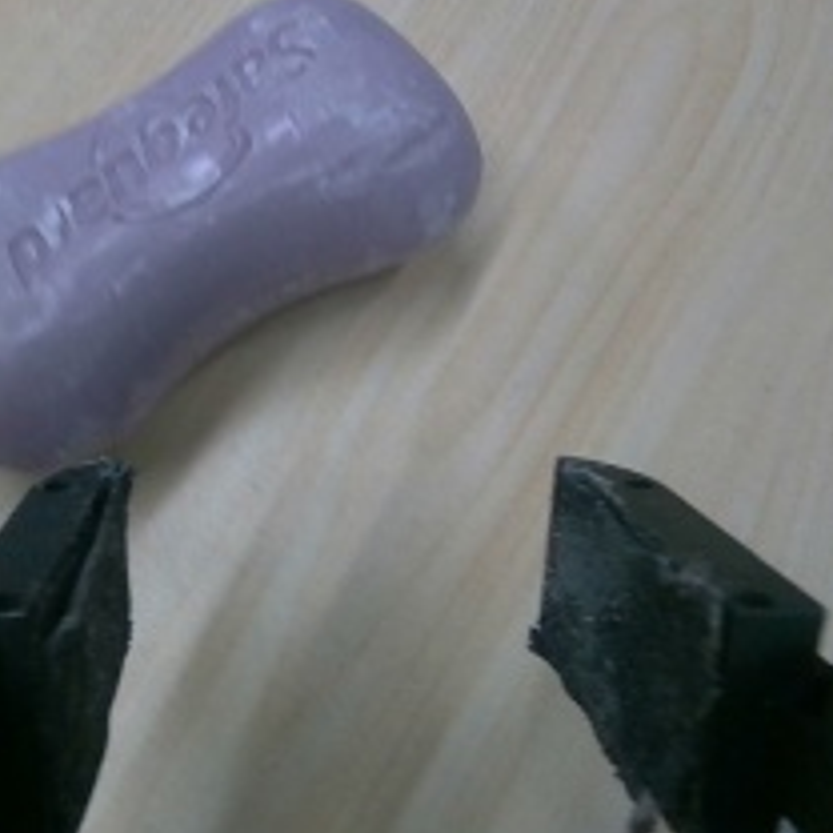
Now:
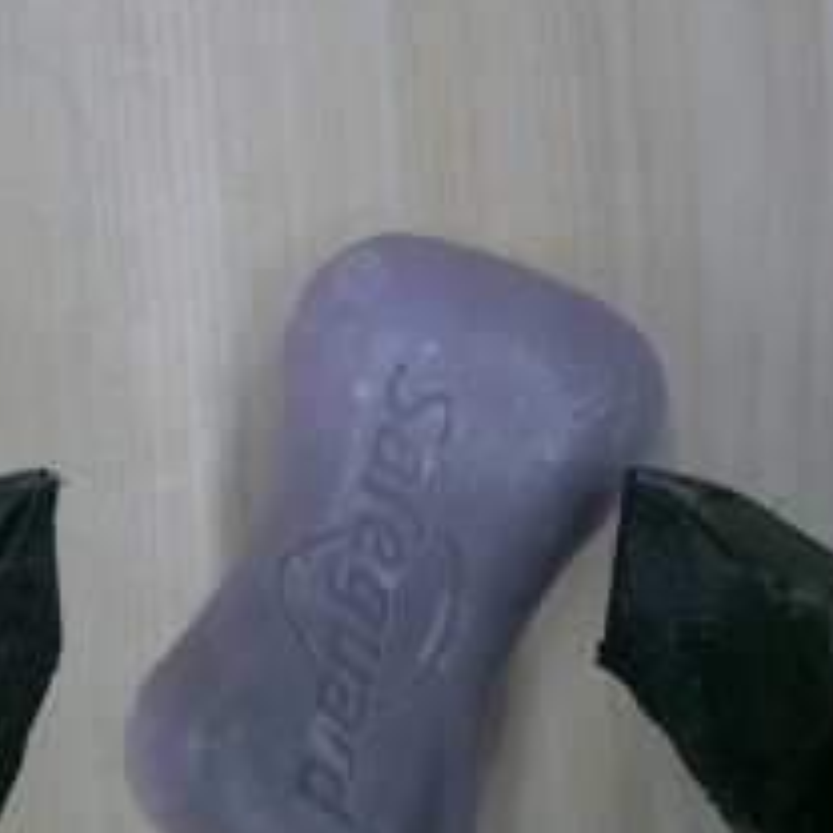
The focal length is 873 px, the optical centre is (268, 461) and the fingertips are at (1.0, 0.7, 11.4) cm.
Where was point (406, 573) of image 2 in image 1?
[202, 144]
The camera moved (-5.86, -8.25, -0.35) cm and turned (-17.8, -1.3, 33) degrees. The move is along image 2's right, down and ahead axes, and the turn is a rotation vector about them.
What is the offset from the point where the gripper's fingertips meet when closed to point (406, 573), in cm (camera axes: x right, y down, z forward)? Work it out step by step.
Same point in image 1: (202, 144)
Lens distortion: small
Without the rotation = (202, 144) rotated by (17.8, 1.3, -33) degrees = (-62, -91)
Parallax in y = -91 - 573 = -664 px
Pixels from centre = -91 - 461 = -552 px
Depth = (focal length * move down - pixels from centre * move ahead) / parallax = (873 * (-8.25) - (-552) * (-0.35)) / (-664) = (-7202.25 - 193.2) / (-664) = -7395.45 / (-664) = 11.1 cm
Right of the camera = (x - centre x) * depth / focal length = (406 - 268) * 11.1 / 873 = 1.8 cm
Down from the camera = (y - centre y) * depth / focal length = (573 - 461) * 11.1 / 873 = 1.4 cm
Offset = (right, down, depth) - fingertips = (1.8, 1.4, 11.1) - (1.0, 0.7, 11.4) = (0.8, 0.7, -0.3) cm
Between the fingers? yes
